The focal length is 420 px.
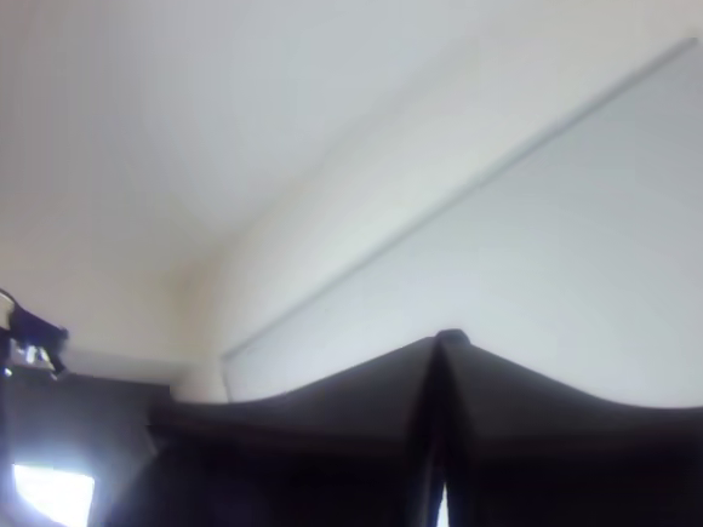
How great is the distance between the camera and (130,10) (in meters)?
0.816

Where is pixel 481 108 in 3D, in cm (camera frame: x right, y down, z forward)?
(33.5, -41.4, 101.1)

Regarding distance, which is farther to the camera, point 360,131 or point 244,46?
point 360,131

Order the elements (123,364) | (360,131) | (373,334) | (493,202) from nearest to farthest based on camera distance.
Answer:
(493,202) → (373,334) → (360,131) → (123,364)

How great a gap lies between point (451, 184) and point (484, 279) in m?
0.266

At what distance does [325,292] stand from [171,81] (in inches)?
30.12

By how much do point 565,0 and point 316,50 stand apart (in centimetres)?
72.8

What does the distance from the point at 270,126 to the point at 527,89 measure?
76.1 cm

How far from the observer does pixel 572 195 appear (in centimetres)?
81.8

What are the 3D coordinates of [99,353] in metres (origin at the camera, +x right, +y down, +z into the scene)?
(-1.038, 0.366, 1.437)

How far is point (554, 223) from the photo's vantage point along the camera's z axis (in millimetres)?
838

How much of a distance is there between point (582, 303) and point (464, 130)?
550mm

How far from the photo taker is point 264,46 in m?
1.003

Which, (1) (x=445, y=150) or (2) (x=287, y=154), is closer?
(1) (x=445, y=150)

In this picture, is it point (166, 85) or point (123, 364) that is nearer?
point (166, 85)

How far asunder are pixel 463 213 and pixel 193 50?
84.4cm

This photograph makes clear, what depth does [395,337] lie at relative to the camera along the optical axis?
1.053 meters

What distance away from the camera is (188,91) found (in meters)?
1.057

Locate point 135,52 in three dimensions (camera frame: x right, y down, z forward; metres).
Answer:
(-0.620, -0.539, 0.914)

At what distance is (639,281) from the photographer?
68.9 centimetres

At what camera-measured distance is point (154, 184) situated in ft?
4.258

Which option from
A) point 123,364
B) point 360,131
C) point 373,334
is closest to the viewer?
point 373,334

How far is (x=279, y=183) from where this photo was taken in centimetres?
143.0
